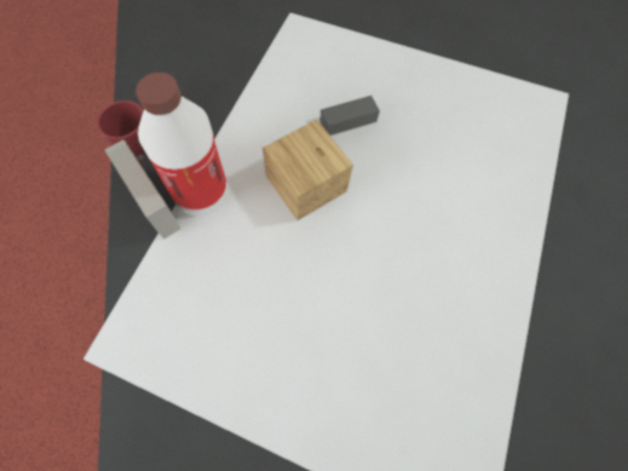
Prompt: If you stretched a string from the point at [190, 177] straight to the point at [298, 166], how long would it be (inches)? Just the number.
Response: 4.0

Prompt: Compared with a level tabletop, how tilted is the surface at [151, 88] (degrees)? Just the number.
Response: 0

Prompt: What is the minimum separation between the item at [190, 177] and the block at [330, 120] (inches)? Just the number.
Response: 4.9

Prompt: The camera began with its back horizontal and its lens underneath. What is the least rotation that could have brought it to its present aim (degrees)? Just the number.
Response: 22

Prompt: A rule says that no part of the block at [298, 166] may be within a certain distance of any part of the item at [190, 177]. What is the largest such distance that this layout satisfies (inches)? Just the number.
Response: 1.7

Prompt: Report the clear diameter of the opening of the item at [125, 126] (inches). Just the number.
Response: 1.8

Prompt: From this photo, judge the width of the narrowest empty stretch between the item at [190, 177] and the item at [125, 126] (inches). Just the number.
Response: 1.9

